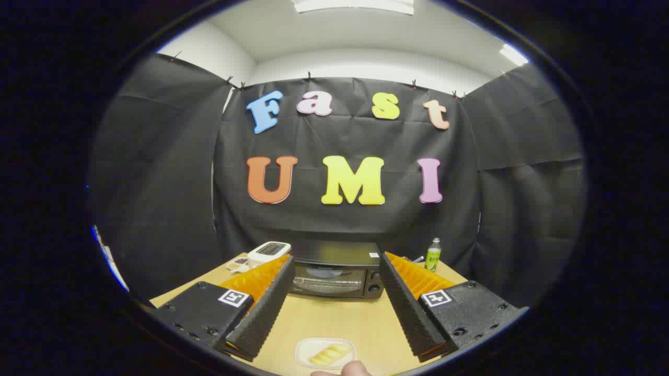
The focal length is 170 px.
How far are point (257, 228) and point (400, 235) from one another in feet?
2.63

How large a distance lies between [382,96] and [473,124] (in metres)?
0.74

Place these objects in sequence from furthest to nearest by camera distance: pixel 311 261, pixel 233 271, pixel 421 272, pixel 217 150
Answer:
1. pixel 217 150
2. pixel 233 271
3. pixel 311 261
4. pixel 421 272

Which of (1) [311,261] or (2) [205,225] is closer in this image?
(1) [311,261]

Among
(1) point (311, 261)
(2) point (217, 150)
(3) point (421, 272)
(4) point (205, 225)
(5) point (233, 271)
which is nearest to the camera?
(3) point (421, 272)

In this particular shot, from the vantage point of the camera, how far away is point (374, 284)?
45.2cm

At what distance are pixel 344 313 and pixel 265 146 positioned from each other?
1042mm

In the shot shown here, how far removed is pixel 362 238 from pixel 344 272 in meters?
0.42

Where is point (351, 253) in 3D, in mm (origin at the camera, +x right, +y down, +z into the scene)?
(43, 226, 550)

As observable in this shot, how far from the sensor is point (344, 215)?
890mm

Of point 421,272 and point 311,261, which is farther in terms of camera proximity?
point 311,261

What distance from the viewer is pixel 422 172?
0.90 metres

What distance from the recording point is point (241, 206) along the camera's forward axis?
2.920ft

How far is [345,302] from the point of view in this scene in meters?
0.48

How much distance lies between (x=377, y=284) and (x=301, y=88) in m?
1.34

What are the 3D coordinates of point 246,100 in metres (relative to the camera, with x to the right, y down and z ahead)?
(-0.687, -0.812, 0.948)

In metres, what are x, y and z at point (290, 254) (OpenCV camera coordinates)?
(-0.158, 0.222, 0.516)

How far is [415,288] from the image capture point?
0.08m

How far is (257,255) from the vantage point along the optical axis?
1.733 feet

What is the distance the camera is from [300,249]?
0.56 metres

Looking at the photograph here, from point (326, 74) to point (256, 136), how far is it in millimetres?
752

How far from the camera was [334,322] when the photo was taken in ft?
1.18
